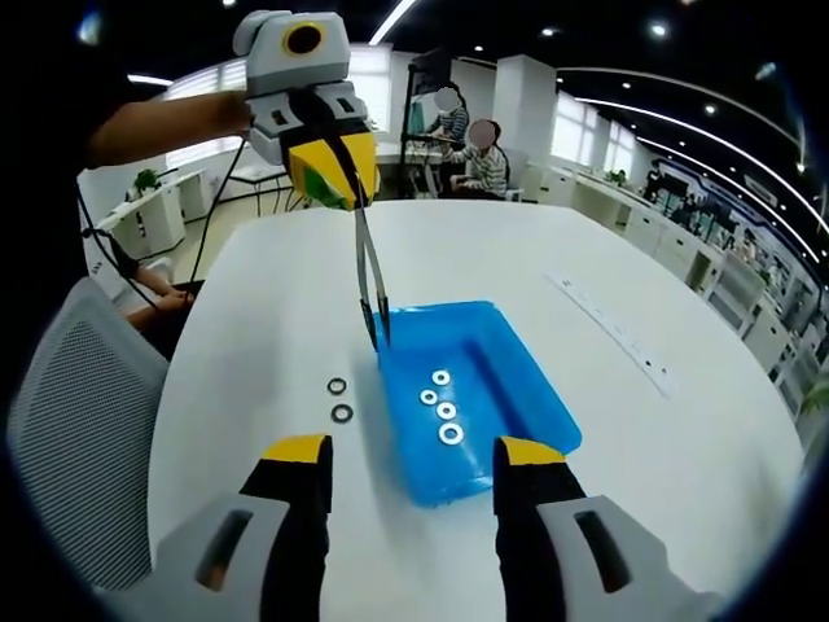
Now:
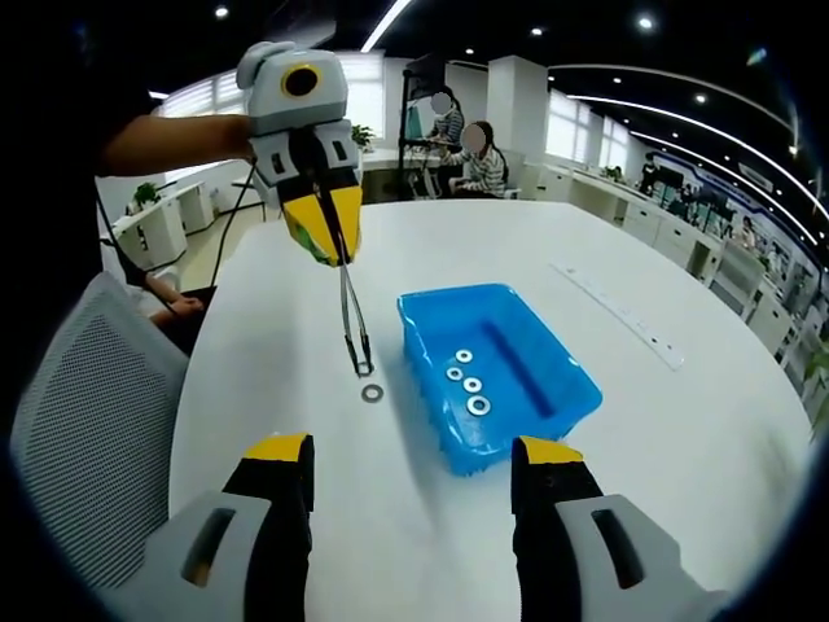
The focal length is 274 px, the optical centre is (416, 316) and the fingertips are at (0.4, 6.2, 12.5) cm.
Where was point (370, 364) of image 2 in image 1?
[343, 382]
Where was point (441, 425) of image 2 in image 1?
[408, 454]
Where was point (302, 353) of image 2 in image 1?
[281, 365]
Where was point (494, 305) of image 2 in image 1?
[478, 323]
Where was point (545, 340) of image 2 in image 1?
[528, 366]
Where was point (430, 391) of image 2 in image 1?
[401, 416]
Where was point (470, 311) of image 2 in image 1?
[453, 329]
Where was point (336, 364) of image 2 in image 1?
[310, 379]
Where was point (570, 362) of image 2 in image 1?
[551, 394]
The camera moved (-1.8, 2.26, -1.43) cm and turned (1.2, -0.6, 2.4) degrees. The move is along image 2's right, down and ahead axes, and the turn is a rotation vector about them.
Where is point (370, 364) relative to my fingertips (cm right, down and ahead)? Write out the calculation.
Same point in image 1: (343, 382)
Lens distortion: too large to triangulate
Estimated depth ≈ 20.4 cm
Right of the camera = (x − centre x) × depth ÷ focal length = (370 − 416) × 20.4 ÷ 274 = -3.4 cm
Down from the camera = (y − centre y) × depth ÷ focal length = (364 − 316) × 20.4 ÷ 274 = 3.6 cm
Offset = (right, down, depth) − fingertips = (-3.4, 3.6, 20.4) − (0.4, 6.2, 12.5) = (-3.8, -2.6, 7.9) cm
Between the fingers? no
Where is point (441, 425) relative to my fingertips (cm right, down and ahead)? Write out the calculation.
Same point in image 1: (408, 454)
Lens distortion: too large to triangulate
Estimated depth ≈ 18.1 cm
Right of the camera ≈ 1.7 cm
Down from the camera ≈ 7.7 cm
Offset = (right, down, depth) − fingertips = (1.7, 7.7, 18.1) − (0.4, 6.2, 12.5) = (1.3, 1.5, 5.6) cm
Between the fingers? no
